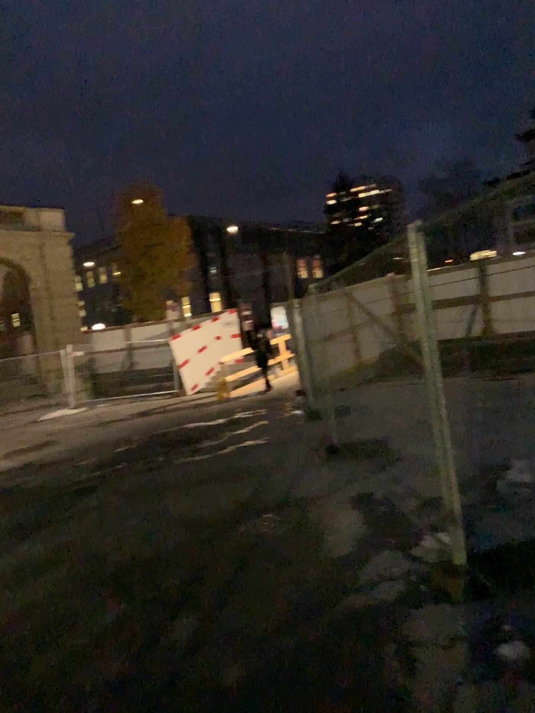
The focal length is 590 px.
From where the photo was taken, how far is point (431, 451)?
349 cm

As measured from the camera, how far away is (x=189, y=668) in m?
2.79

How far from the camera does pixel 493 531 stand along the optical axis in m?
2.81

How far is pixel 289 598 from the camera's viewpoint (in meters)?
3.38

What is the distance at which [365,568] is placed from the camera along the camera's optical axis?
3611 millimetres

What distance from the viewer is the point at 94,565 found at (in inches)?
171

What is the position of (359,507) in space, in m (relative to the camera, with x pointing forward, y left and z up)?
(4.73, -0.74, -1.26)

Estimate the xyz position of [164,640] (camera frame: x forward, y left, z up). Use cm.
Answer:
(308, 53, -152)

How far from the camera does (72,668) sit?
9.69 ft

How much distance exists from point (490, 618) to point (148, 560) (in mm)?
2439

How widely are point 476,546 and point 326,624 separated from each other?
2.89ft

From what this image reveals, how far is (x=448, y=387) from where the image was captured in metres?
3.12

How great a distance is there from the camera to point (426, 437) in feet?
12.2

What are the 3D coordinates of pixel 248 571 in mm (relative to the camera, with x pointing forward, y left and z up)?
(3871, 119, -1452)
